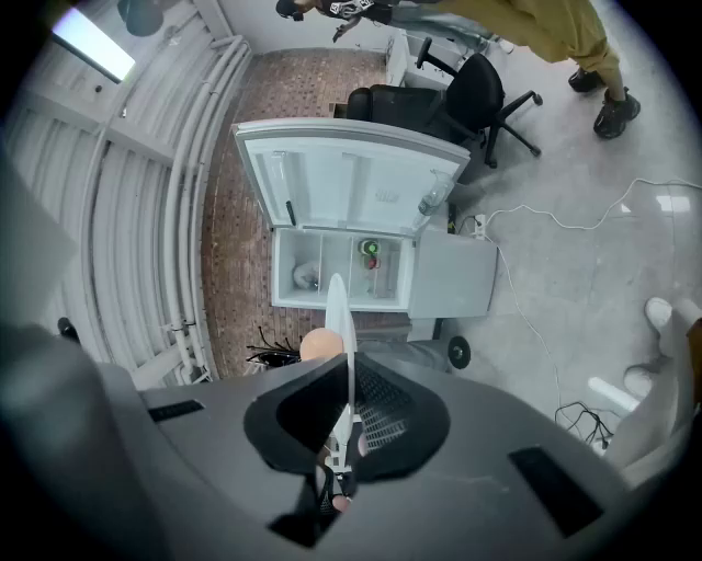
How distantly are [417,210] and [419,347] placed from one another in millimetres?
950

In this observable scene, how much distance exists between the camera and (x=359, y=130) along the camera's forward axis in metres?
0.396

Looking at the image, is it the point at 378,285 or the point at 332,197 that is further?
the point at 378,285

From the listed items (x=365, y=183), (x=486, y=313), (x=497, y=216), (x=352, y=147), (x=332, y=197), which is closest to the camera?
(x=352, y=147)

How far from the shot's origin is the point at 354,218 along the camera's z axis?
29.54 inches

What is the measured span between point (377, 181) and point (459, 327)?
1.439m

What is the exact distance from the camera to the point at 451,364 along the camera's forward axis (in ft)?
4.310

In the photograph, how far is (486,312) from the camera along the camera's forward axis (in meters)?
0.980

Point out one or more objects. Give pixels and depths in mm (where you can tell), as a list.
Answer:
- plate (338, 311)
- egg (319, 344): 136 mm

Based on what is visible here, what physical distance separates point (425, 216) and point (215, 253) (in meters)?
1.773

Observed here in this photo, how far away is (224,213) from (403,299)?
1730mm

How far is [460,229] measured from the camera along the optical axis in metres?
1.338

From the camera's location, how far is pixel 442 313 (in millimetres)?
933

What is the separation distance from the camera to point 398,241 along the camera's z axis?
3.364 feet

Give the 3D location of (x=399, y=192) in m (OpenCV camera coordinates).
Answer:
(0.189, -0.332, 0.594)

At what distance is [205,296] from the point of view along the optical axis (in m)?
1.380

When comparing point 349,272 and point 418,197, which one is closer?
point 418,197

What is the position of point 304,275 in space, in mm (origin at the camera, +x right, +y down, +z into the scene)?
(-326, -10, 1126)
